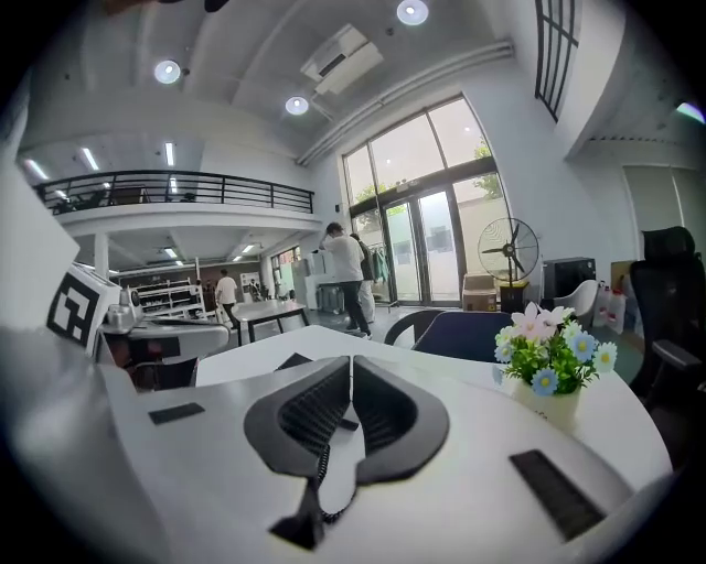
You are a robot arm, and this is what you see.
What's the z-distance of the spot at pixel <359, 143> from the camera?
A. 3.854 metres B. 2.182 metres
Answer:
A. 3.854 metres
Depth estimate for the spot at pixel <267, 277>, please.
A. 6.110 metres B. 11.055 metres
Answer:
A. 6.110 metres
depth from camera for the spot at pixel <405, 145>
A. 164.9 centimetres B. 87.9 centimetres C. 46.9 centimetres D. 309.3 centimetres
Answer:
D. 309.3 centimetres
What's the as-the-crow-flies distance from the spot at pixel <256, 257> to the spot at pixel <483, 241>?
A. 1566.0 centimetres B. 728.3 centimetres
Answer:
B. 728.3 centimetres
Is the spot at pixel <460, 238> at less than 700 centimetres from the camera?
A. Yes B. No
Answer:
A. Yes
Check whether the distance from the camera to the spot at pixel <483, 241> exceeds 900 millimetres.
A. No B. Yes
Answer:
B. Yes
